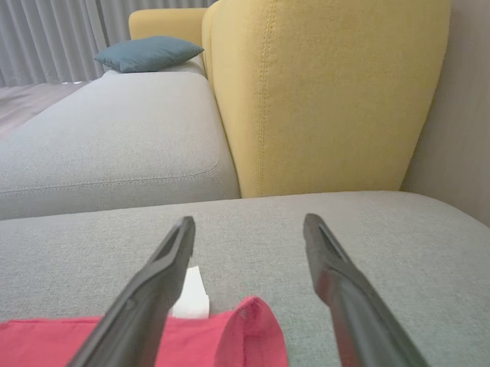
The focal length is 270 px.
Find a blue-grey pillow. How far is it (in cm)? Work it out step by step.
Location: (153, 53)
Endpoints: (100, 62), (198, 46)
Size in the image = √((198 - 100)² + (62 - 46)²) = 99 px
Real size ≈ 55.5 cm
Depth = focal length × real size / size in the image = 270 × 55.5 / 99 = 151.4 cm
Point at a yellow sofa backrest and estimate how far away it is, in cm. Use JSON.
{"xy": [324, 52], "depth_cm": 35.6}
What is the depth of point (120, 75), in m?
1.23
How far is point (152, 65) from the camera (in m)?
1.38
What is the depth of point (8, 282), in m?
0.23
